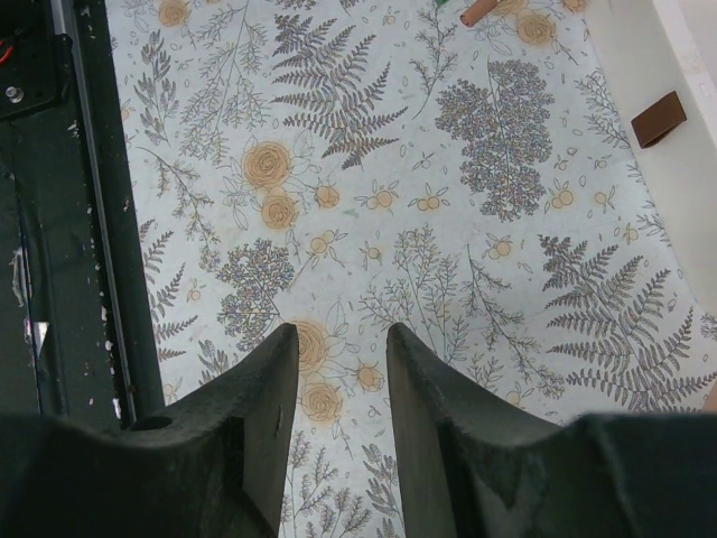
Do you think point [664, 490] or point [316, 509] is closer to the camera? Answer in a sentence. Checking point [664, 490] against point [316, 509], the one with less depth is point [664, 490].
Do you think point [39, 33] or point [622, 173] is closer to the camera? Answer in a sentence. Checking point [39, 33] against point [622, 173], the one with less depth is point [622, 173].
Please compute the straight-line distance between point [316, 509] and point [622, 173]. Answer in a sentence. The real-world distance between point [316, 509] and point [622, 173] is approximately 32.4 centimeters.
